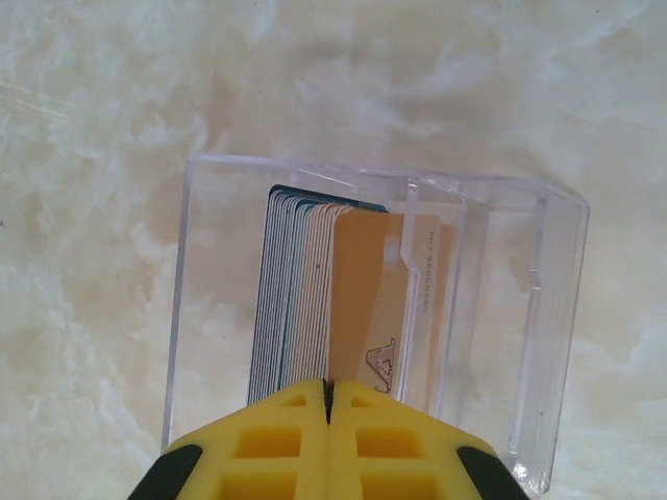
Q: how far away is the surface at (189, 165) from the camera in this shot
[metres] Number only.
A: 0.202
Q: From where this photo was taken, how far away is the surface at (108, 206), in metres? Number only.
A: 0.223
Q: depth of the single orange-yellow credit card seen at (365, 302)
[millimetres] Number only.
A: 95
